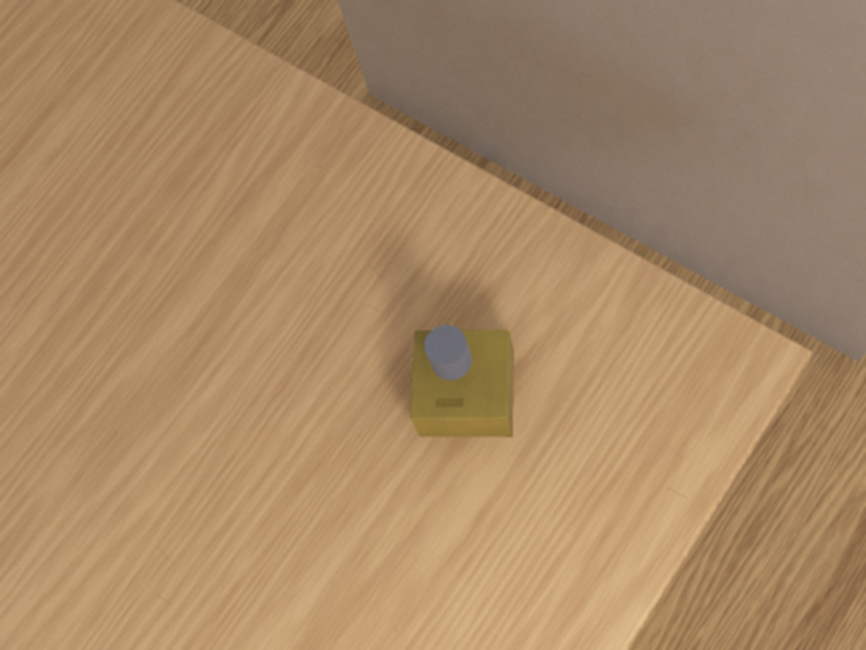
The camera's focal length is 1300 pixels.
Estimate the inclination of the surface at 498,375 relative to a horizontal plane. 0 degrees
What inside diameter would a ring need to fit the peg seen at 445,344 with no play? 32 mm
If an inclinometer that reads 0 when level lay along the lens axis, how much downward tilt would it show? 67 degrees
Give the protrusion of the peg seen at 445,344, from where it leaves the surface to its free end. 35 mm
